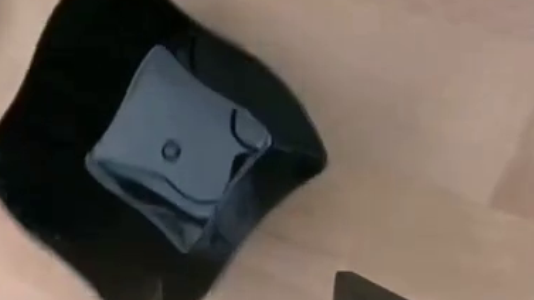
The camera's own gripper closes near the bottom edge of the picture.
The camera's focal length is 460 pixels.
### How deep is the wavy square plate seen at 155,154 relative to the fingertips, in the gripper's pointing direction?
6.4 cm

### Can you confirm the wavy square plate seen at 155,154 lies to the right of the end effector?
no

